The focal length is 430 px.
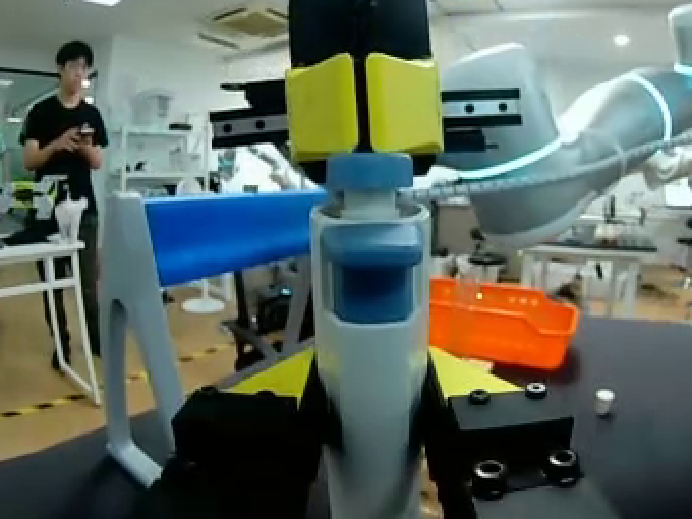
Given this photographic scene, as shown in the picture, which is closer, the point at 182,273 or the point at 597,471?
the point at 182,273

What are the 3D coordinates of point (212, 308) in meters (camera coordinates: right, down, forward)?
(-0.979, 0.380, 3.088)

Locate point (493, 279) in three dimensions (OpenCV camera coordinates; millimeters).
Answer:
(1296, 205, 3680)

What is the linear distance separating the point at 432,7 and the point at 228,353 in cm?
333.9

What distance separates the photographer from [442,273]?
398.9cm

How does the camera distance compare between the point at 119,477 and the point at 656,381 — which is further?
the point at 656,381

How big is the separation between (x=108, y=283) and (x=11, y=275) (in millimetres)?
4087

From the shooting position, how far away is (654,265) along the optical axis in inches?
162.94

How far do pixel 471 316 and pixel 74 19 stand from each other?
480.0 cm

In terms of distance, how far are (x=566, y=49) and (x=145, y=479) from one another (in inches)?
204.91

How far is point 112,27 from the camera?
3.760 m

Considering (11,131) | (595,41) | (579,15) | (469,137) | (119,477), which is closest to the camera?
(469,137)

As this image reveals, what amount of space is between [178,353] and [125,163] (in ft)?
8.687

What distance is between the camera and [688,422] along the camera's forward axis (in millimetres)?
387

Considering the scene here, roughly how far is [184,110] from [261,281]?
107.39 inches

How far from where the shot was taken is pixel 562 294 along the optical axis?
269.8 centimetres

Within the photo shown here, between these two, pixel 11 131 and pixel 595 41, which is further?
pixel 11 131

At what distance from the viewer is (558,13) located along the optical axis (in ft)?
10.120

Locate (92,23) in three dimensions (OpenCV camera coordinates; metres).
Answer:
(-2.806, -2.399, 3.561)

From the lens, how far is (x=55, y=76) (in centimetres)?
443.0

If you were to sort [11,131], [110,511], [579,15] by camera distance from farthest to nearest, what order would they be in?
[11,131] → [579,15] → [110,511]

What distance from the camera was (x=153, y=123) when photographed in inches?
171.91

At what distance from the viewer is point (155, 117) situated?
4360 millimetres
